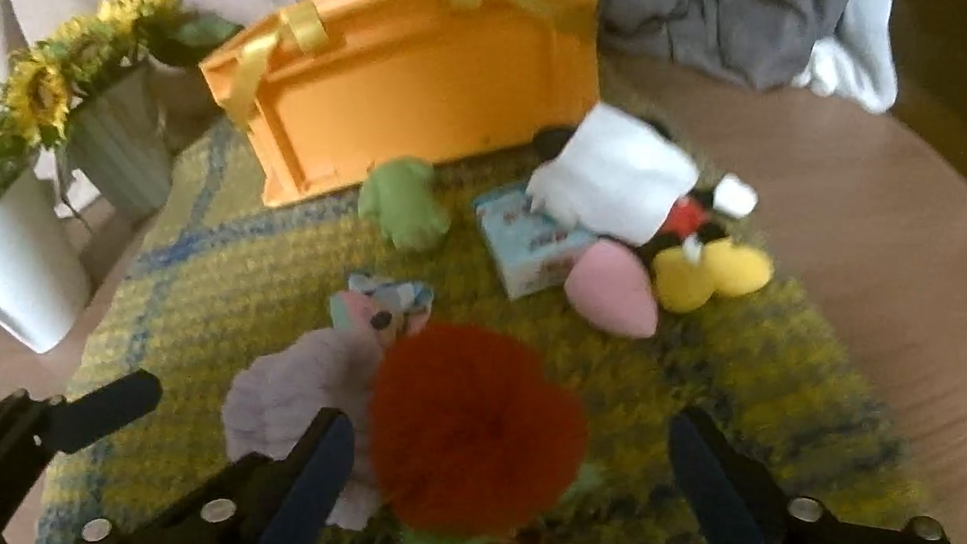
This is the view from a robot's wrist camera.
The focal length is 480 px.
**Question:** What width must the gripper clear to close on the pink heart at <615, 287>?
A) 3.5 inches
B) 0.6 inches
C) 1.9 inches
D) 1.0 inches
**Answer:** C

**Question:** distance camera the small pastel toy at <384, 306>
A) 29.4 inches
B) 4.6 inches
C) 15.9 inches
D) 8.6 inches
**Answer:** D

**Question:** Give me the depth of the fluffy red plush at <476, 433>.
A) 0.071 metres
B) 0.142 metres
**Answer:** B

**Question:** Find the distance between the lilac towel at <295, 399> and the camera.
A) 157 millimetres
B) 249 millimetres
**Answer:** A

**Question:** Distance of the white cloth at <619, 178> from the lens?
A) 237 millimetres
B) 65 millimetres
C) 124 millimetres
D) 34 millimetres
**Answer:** A

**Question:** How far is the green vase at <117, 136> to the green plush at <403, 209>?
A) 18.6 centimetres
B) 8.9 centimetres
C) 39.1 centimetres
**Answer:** C

